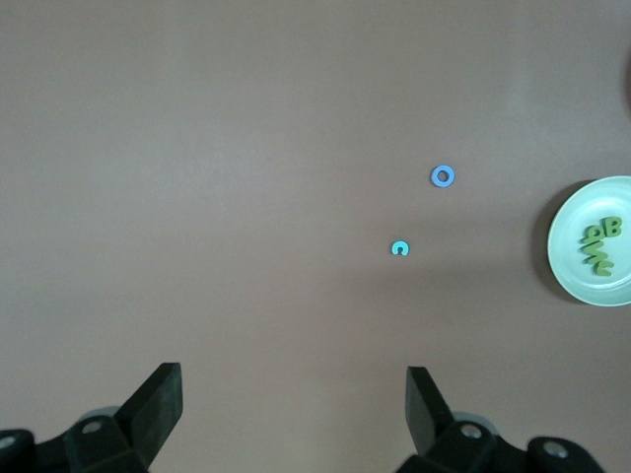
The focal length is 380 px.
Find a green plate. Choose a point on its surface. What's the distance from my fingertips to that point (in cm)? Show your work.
Where the fingertips would meet: at (294, 385), depth: about 16.4 cm
Green plate: at (577, 258), depth: about 59.6 cm
Forward = object depth - fingertip depth = 59.6 - 16.4 = 43.2 cm
Right of the fingertips: about 41.7 cm
Down from the fingertips: about -3.4 cm
Straight-line distance = sqrt(forward^2 + right^2 + down^2) = sqrt(43.2^2 + 41.7^2 + (-3.4)^2) = 60.1 cm
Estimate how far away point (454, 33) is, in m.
0.564
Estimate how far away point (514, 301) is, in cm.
61.2
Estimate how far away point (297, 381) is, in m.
0.637
